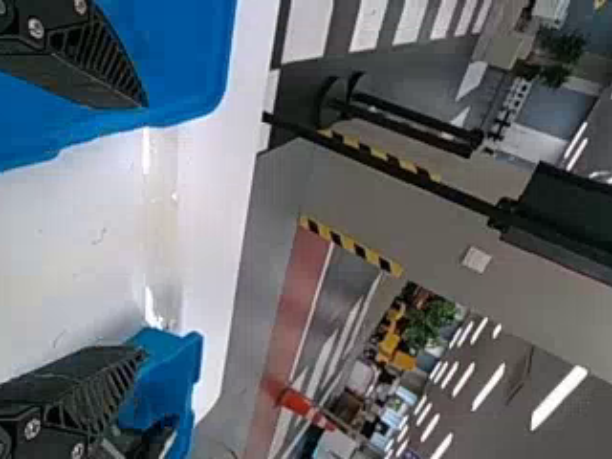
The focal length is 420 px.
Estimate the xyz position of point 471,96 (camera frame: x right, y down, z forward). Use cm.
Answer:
(293.1, -236.8, 739.1)

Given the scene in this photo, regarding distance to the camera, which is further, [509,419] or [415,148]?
[509,419]

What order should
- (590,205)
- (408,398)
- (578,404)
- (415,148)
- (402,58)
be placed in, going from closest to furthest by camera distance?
(590,205)
(415,148)
(402,58)
(578,404)
(408,398)

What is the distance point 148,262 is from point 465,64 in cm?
614.0

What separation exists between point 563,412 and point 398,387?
6212 mm

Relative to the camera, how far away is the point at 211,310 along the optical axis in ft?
2.341

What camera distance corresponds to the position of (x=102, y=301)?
1.530ft

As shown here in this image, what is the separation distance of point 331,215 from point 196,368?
2257 millimetres

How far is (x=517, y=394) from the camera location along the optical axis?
212.09 inches

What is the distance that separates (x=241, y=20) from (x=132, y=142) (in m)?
0.185

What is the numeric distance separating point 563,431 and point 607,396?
621 millimetres

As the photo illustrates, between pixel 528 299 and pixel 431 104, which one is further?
pixel 431 104

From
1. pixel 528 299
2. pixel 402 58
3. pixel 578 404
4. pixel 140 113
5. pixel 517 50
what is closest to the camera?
pixel 140 113

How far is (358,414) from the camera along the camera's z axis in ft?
29.251

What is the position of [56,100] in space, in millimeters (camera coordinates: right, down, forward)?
(-172, -89, 278)

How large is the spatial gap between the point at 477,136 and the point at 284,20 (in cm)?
130.0

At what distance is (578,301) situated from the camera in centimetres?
220.3

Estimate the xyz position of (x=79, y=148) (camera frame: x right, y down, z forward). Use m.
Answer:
(-0.200, -0.072, 0.356)

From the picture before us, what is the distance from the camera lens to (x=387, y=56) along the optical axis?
3055 mm

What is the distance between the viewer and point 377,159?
167.5cm

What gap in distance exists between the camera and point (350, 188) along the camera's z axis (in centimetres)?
265.4

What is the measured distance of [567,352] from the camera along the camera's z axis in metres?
2.338

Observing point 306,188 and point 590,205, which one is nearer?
point 590,205
